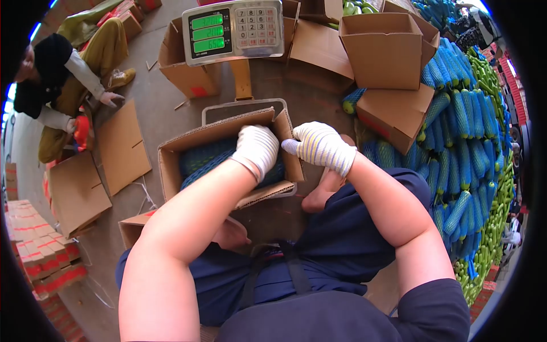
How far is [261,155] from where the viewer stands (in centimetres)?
28.7

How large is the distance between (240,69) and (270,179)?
36.9 cm

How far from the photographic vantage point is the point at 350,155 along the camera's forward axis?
240 millimetres

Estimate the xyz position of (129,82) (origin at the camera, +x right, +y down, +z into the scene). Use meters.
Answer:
(-0.704, -0.426, 0.618)

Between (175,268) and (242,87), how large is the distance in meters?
0.59

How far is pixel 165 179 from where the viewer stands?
30.1 centimetres

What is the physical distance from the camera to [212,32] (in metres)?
0.30

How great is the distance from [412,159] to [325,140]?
605mm

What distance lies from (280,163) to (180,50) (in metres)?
0.38

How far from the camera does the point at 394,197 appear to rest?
0.648 feet

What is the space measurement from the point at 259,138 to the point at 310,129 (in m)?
0.09

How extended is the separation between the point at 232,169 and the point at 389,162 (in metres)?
0.60

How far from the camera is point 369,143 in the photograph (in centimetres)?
62.4

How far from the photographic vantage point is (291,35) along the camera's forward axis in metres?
0.50

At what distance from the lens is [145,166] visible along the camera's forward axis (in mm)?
613

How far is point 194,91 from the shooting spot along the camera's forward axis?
594mm

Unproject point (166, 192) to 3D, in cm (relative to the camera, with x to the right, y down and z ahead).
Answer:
(-19.3, 5.1, 29.5)

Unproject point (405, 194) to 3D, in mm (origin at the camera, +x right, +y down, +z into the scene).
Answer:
(204, 42, 194)
